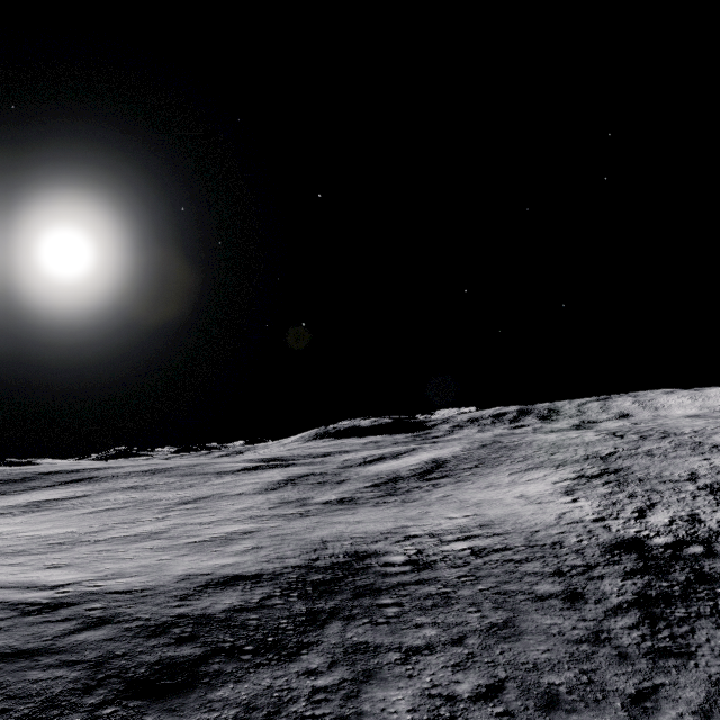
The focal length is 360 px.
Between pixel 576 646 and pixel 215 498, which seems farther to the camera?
pixel 215 498

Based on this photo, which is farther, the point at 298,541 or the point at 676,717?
the point at 298,541

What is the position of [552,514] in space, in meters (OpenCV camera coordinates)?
(12.23, 9.80, 22.81)

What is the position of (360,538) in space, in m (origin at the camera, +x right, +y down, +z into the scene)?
(0.03, 10.08, 20.34)

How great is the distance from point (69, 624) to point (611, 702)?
47.6 ft

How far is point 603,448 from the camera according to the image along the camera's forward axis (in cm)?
4531

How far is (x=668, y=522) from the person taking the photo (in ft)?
63.3

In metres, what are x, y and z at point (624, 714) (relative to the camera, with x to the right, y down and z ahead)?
(5.65, 7.57, 7.68)

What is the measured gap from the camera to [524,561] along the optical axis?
1592 cm

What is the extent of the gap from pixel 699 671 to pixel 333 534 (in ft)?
52.4

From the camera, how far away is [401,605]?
41.0ft

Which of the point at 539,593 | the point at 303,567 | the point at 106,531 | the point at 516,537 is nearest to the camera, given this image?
the point at 539,593

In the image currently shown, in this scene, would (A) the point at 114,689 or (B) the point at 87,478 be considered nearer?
(A) the point at 114,689

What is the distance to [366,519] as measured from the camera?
24828mm

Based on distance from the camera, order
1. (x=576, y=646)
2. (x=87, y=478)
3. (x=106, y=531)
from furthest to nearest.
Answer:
1. (x=87, y=478)
2. (x=106, y=531)
3. (x=576, y=646)

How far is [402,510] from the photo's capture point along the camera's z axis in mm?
27344

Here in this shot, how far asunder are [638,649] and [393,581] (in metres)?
7.86

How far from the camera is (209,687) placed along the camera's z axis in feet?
27.6

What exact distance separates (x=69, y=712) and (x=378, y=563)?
1151 cm

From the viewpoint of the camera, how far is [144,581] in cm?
1450

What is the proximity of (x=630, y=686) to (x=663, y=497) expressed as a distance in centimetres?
2089

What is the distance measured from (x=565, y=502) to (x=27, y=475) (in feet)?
303

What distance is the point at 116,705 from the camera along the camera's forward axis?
767 cm
